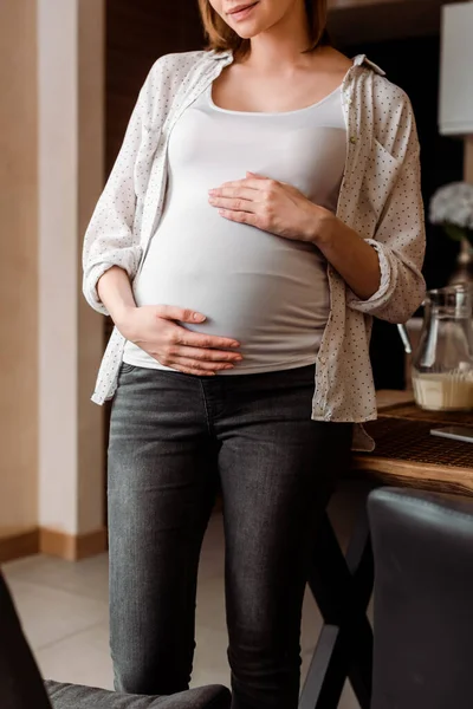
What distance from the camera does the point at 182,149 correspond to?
4.32ft

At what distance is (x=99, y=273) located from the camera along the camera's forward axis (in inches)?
52.5

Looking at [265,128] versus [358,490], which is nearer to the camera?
[265,128]

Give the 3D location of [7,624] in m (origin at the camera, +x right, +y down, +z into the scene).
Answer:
(-0.15, 0.18, 0.65)

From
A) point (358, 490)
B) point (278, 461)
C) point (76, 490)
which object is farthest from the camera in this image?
point (358, 490)

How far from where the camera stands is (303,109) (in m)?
1.32

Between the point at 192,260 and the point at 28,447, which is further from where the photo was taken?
the point at 28,447

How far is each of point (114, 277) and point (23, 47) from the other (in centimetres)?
222

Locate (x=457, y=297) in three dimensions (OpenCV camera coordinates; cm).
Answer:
(43, -11, 188)

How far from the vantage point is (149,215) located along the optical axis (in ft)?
4.40

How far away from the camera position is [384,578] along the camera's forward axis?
2.21 ft

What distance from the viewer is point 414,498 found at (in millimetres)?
641

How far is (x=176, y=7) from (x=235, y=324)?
3049 mm

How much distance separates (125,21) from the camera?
360cm

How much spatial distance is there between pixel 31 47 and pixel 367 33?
2.02 meters

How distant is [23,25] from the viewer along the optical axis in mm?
3260

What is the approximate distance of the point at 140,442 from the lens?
1246mm

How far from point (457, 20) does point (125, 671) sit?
2.94 meters

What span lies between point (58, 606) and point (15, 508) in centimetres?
54

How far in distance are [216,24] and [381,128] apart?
31 cm

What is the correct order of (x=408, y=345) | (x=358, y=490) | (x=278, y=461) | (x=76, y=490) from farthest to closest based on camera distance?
(x=358, y=490) → (x=76, y=490) → (x=408, y=345) → (x=278, y=461)

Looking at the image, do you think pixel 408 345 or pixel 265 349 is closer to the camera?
pixel 265 349

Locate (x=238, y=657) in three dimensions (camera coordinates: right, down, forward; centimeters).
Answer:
(0, 39, 124)
